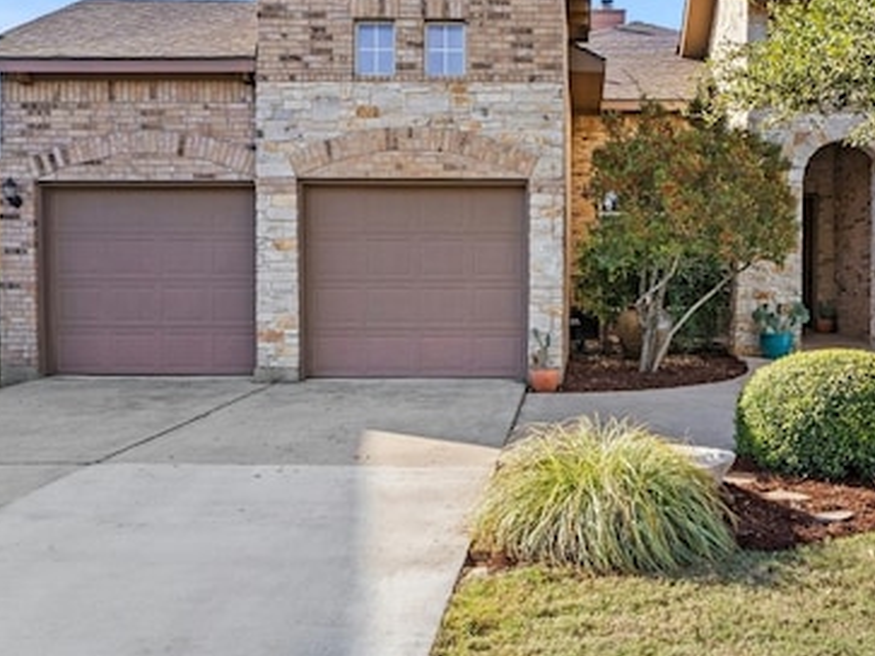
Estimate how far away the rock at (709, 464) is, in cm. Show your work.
Edges: (675, 445), (723, 482)
Physical size ≈ 37.1 cm
Size in pixels = √((723 - 675)² + (482 - 445)²) = 61 px
Focal length ≈ 820 px
Distance = focal length · physical size / size in pixels = 820 · 37.1 / 61 = 498.7 cm
